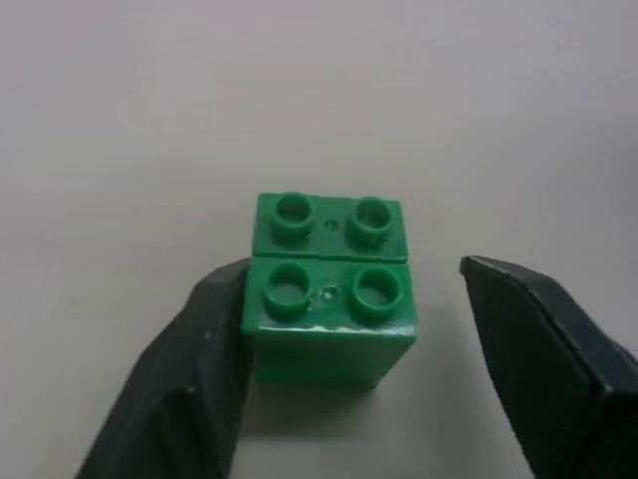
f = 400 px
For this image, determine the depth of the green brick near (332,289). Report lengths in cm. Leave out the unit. 8
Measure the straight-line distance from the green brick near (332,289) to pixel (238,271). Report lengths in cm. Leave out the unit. 2
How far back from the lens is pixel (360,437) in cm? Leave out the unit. 9
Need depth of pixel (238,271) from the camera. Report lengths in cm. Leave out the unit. 9
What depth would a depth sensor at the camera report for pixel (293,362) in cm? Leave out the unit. 9
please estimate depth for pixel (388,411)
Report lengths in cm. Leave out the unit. 9
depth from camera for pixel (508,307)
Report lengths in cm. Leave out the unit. 8
